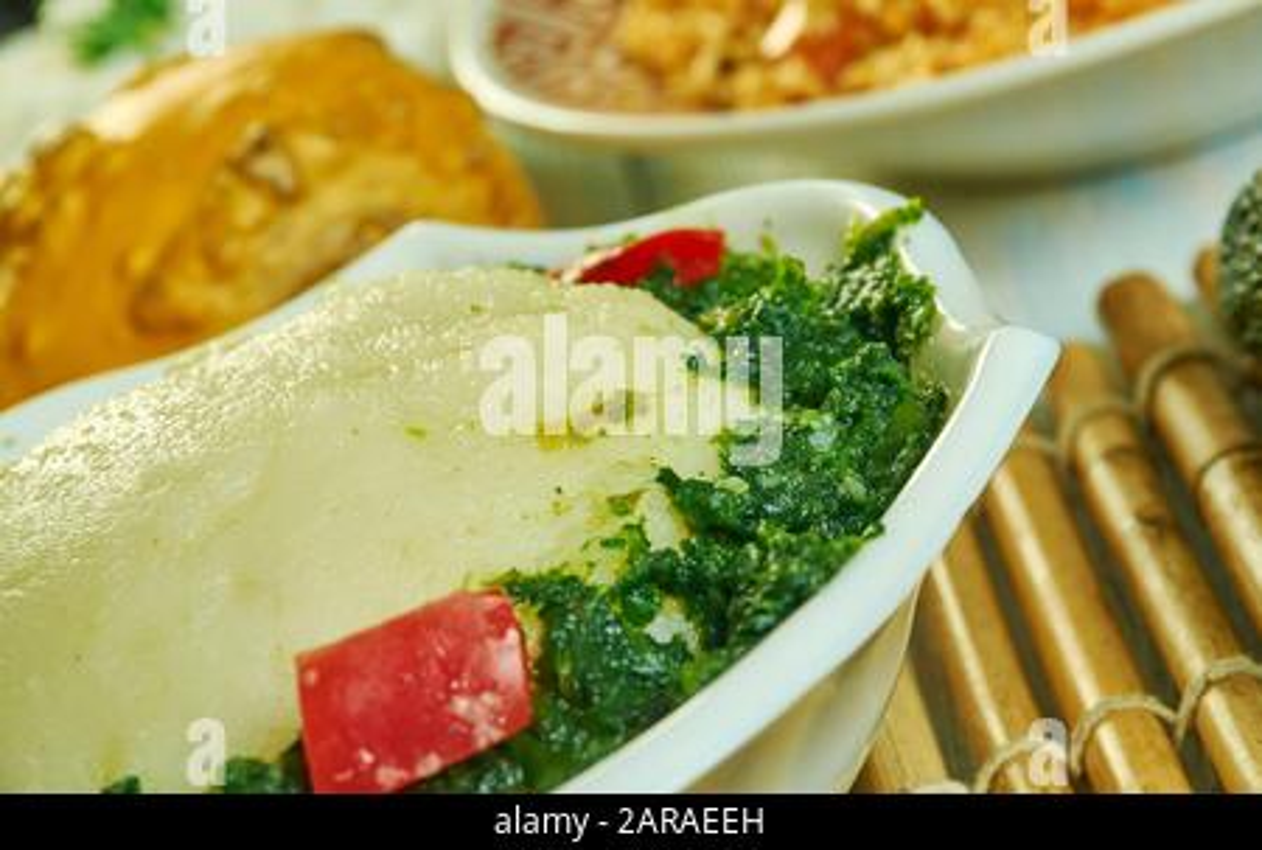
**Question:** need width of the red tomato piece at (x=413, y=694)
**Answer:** Around 1.8cm across.

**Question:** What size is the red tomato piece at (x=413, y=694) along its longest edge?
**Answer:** Estimated 2.8cm.

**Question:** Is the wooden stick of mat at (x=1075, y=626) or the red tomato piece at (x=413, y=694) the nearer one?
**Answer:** The nearer one is the red tomato piece.

